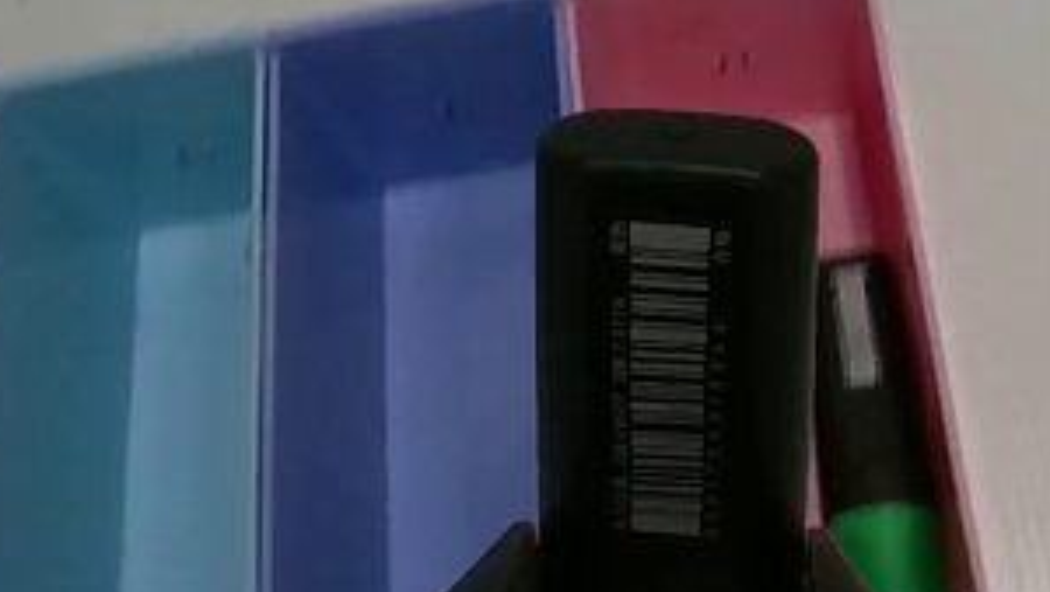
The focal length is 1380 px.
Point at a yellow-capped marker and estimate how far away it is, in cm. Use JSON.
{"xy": [673, 215], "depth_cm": 11.3}
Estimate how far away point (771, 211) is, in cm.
11.4
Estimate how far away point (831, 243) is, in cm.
37.3
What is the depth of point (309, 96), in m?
0.35
